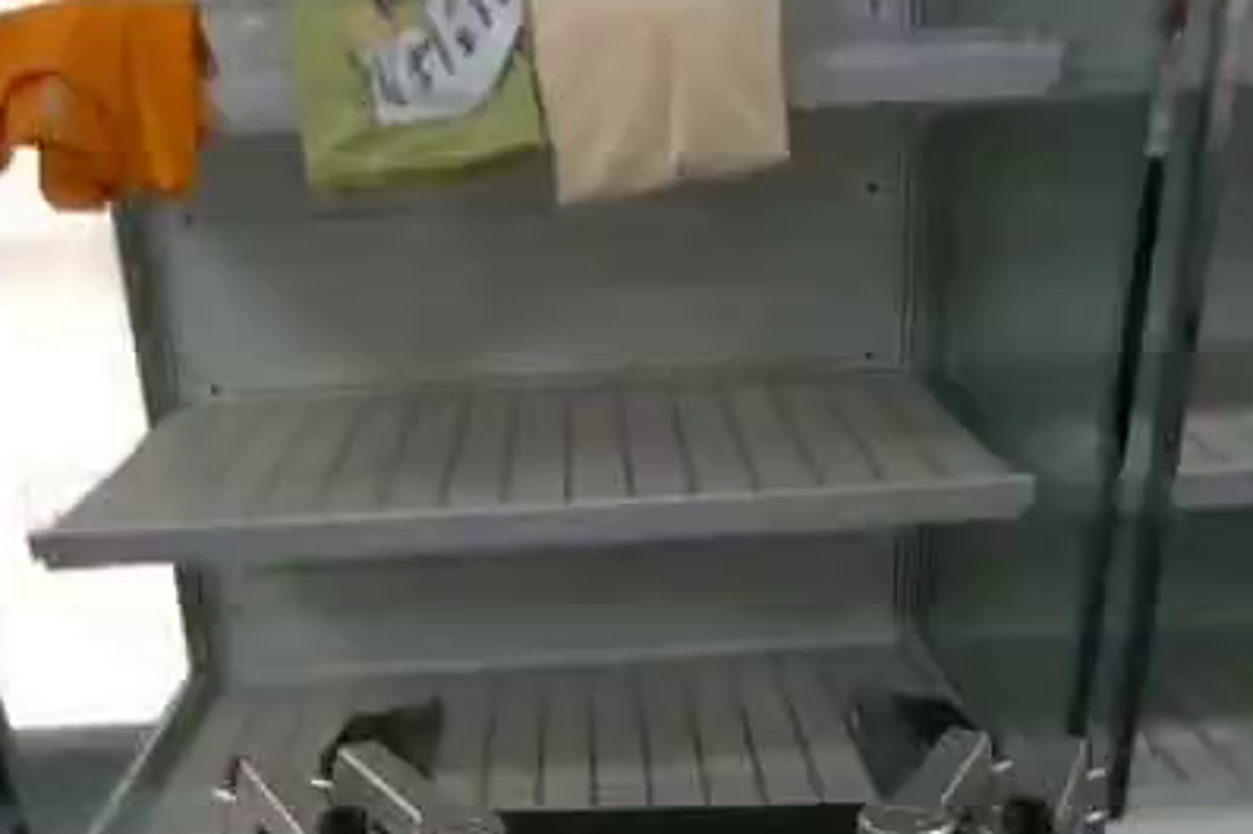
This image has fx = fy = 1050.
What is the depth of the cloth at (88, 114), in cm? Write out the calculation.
Physical size ≈ 14.9 cm
Edges: (74, 2), (100, 205)
Apparent size = √((100 - 74)² + (205 - 2)²) = 205 px
Distance from the camera = focal length · physical size / apparent size = 1050 · 14.9 / 205 = 76.3 cm
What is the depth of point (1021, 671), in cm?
102.5
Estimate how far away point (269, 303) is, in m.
1.231
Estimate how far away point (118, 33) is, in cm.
78.8
